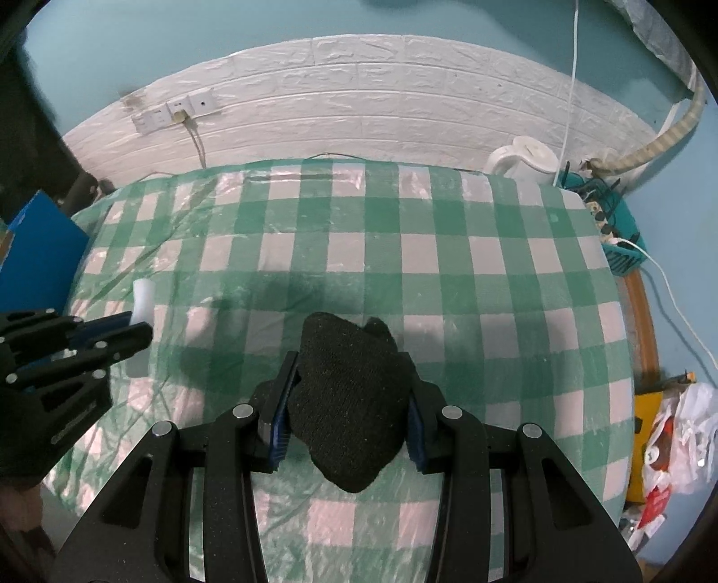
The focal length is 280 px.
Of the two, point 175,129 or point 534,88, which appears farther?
point 175,129

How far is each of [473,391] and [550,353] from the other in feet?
0.240

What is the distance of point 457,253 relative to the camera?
0.703 ft

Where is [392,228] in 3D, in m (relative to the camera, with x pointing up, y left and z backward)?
(0.052, -0.038, -0.226)

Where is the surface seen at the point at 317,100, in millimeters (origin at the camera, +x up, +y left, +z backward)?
(464, 73, -558)

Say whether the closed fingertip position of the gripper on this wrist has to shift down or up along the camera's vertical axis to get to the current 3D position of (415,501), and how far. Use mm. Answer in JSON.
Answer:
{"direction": "down", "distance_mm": 104}

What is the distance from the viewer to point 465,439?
0.210 ft

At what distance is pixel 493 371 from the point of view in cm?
17.5

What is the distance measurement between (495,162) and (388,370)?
21.31 inches

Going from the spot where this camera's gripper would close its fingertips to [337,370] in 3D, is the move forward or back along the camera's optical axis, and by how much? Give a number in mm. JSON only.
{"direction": "back", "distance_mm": 37}

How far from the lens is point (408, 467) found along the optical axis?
154mm

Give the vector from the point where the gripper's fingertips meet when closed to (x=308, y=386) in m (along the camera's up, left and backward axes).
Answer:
(0.004, 0.014, 0.039)

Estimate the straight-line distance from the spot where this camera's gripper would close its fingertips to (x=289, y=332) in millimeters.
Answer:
86

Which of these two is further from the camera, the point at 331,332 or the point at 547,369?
the point at 547,369

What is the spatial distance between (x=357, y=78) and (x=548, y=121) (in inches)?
19.30

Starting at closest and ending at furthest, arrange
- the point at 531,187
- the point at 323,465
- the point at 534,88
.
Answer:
the point at 323,465, the point at 531,187, the point at 534,88

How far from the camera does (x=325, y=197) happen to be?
236 millimetres

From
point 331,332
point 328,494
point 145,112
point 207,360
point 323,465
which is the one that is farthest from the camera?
point 145,112

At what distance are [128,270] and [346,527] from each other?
304 mm

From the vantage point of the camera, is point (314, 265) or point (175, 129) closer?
point (314, 265)

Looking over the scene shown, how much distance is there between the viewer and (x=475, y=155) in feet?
2.089

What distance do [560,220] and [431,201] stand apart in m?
0.137

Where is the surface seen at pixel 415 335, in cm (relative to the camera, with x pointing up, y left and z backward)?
(-3.2, -5.0, -19.5)

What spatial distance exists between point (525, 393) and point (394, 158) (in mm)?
699

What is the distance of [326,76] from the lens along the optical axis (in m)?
0.496

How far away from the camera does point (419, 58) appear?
42.2 centimetres

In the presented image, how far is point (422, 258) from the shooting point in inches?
8.50
